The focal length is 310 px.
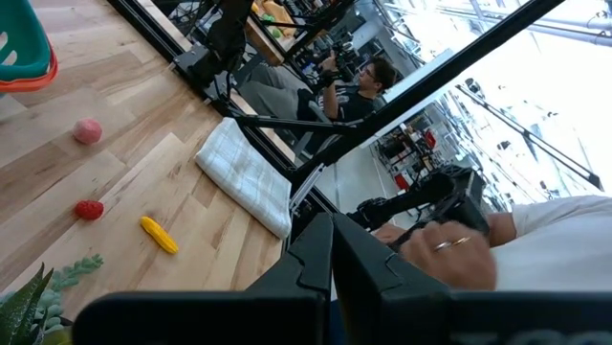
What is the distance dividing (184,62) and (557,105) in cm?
483.6

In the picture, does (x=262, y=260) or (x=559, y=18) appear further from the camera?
(x=559, y=18)

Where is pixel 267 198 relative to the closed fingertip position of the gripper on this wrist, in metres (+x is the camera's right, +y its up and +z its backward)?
(-0.097, -0.031, -0.553)

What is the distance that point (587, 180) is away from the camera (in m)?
3.83

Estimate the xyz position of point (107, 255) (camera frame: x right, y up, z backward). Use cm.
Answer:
(-23.5, -9.4, -36.0)

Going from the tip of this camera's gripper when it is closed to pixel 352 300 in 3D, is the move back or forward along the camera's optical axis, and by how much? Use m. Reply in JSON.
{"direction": "back", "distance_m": 0.032}

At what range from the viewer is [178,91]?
68.2 centimetres

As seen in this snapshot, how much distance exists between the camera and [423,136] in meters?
4.86

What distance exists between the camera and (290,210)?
753 mm

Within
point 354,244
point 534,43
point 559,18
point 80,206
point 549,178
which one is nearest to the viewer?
point 354,244

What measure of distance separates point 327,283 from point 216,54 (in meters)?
0.76

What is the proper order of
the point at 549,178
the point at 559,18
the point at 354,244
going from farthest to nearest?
the point at 549,178 > the point at 559,18 > the point at 354,244

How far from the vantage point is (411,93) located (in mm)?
744

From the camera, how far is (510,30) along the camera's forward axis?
68.2cm

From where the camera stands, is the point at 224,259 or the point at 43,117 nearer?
the point at 43,117

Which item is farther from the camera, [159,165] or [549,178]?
[549,178]

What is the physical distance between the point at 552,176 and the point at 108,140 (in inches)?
204.07

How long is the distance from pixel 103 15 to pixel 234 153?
15.00 inches

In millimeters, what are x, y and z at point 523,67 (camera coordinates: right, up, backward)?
(2910, 1453, -4138)

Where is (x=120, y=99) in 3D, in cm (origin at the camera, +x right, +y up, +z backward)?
(-32.0, 12.9, -52.3)

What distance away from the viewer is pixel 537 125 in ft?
13.93

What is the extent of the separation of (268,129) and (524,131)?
15.227ft

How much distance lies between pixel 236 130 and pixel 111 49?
0.28 metres

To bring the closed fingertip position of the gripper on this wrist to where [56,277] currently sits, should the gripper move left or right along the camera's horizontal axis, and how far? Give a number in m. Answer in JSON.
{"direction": "left", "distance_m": 0.260}

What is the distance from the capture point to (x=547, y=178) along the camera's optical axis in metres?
4.19

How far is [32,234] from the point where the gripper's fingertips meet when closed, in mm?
358

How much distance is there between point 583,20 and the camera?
317.2cm
